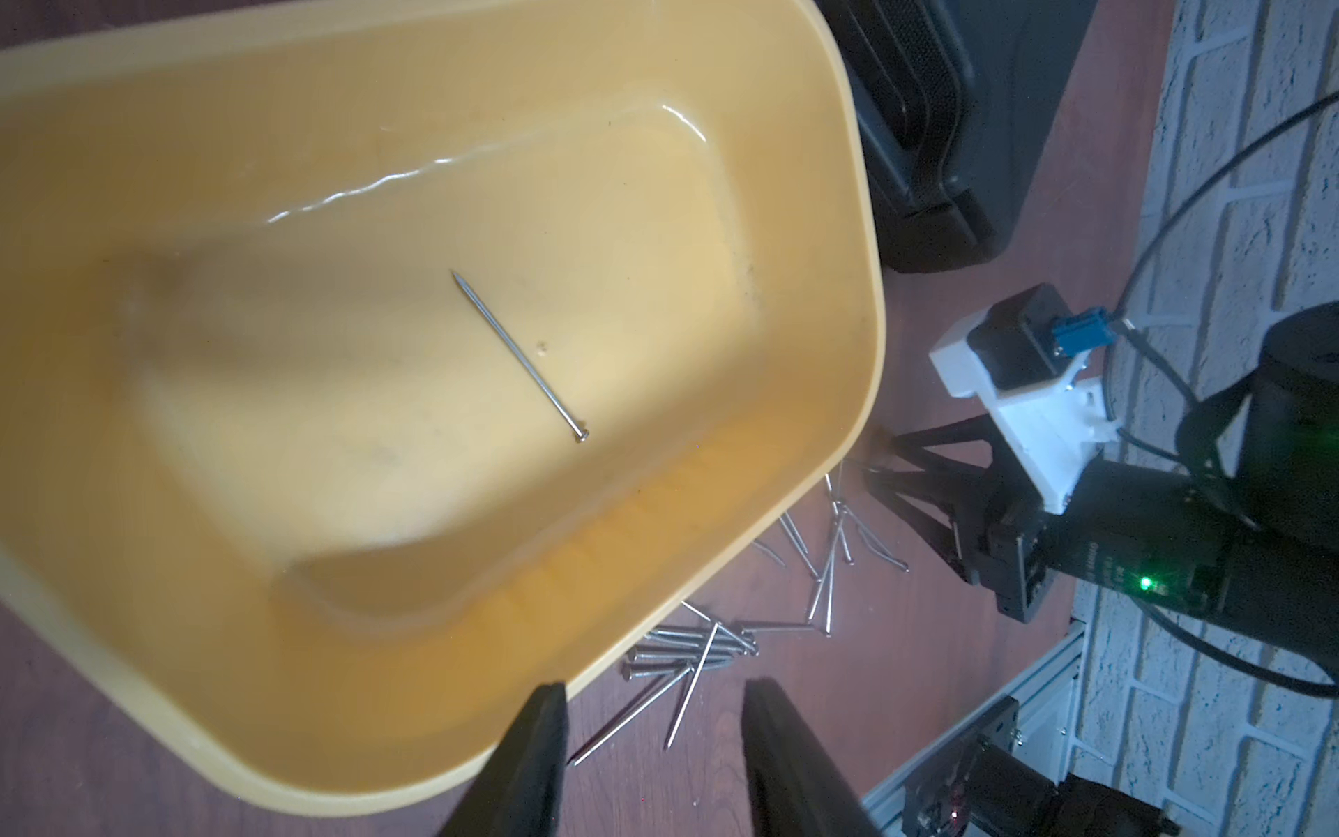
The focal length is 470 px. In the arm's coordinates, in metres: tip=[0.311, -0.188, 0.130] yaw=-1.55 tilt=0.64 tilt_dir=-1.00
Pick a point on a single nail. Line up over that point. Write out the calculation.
Single nail: pixel (518, 356)
Going straight down, the gripper lands at: (509, 529)
Error right in the picture ≈ 0.006 m
Error up in the picture ≈ 0.064 m
Picture right, in the arm's axes = (cos(yaw), sin(yaw)) = (cos(-1.55), sin(-1.55)) = (0.021, -1.000)
Picture up, in the arm's axes = (-sin(yaw), cos(yaw)) = (1.000, 0.021)
Move = error right × picture right + error up × picture up = 0.006 × (0.021, -1.000) + 0.064 × (1.000, 0.021) = (0.064, -0.005) m
Goal = tip + move = (0.311, -0.188) + (0.064, -0.005) = (0.375, -0.193) m
Length of the move = √(0.064² + (-0.005)²) = 0.064 m
Already lined up (within 0.02 m)? 0.064 ≥ 0.02, so no
